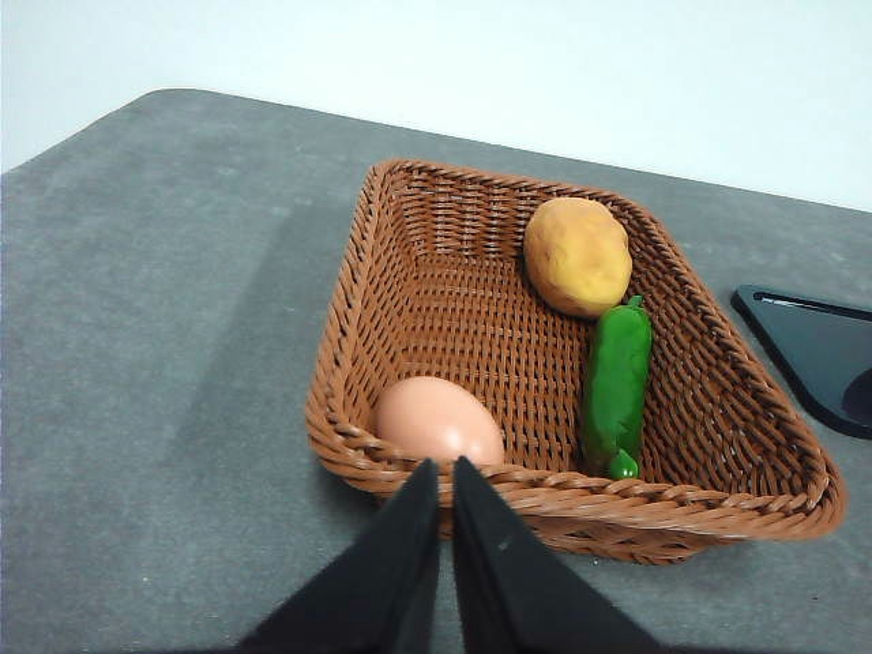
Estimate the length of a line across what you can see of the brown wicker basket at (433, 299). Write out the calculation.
Actual size ≈ 19.8 cm
Opposite edges: (331, 308), (804, 424)
Apparent size = sqrt((804 - 331)^2 + (424 - 308)^2) = 487 px
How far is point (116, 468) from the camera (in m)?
0.251
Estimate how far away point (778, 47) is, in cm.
64.4
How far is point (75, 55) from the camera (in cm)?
65.3
